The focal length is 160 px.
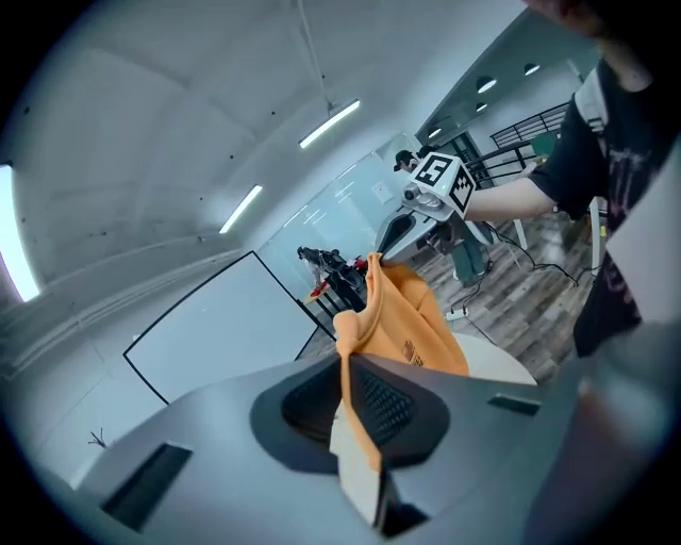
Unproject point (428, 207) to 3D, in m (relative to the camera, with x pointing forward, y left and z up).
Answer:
(0.217, -0.137, 0.107)

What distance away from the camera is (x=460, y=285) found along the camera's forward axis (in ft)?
5.536

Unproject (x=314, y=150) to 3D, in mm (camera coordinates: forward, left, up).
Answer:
(2925, 555, 2740)

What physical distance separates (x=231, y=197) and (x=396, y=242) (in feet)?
13.164

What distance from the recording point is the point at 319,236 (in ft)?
11.744

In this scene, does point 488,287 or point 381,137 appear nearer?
point 488,287

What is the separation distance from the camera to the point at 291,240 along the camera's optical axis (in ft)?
11.856

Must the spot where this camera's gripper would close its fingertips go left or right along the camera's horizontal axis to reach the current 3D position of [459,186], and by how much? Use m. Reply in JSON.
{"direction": "right", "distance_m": 0.164}

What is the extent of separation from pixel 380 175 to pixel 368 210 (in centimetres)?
82.7

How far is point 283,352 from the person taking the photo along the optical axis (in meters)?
1.105

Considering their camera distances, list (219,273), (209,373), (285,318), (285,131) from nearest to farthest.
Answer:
(209,373) → (219,273) → (285,318) → (285,131)

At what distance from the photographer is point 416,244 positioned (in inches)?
8.71

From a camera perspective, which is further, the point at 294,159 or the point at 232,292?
the point at 294,159

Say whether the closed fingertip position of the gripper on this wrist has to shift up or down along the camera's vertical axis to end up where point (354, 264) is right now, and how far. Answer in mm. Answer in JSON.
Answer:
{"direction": "up", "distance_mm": 306}

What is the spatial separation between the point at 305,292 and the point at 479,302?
139.28 inches

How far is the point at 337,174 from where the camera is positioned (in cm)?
312.1

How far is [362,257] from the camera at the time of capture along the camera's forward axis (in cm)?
367.4

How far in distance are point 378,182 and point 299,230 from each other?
2.064 m

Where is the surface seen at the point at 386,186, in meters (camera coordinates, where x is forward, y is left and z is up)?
(3.144, -1.022, 1.957)

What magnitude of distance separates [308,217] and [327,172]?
108.1cm

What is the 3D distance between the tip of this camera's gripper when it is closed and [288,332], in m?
1.223

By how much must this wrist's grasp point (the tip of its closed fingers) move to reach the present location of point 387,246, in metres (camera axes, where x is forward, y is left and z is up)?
(0.147, -0.072, 0.103)

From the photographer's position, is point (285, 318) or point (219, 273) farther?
point (285, 318)

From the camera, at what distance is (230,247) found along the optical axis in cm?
356.5

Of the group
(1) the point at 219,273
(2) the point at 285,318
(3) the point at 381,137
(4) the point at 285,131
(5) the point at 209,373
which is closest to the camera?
(5) the point at 209,373

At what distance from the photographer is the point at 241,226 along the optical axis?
3.537 metres

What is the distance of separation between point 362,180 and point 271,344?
11.379 ft
